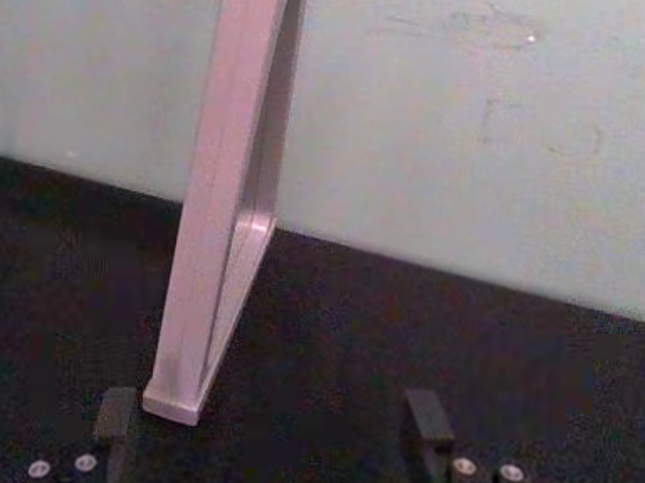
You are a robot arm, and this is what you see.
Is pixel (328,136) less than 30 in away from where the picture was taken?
Yes.
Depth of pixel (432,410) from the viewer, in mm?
About 162 mm from the camera.
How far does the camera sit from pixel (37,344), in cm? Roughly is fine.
31 cm.
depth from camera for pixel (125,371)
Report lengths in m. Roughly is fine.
Pixel (125,371) sits about 0.31 m away.
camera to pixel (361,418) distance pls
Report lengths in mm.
Pixel (361,418) sits about 323 mm away.
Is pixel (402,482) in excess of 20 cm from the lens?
Yes.
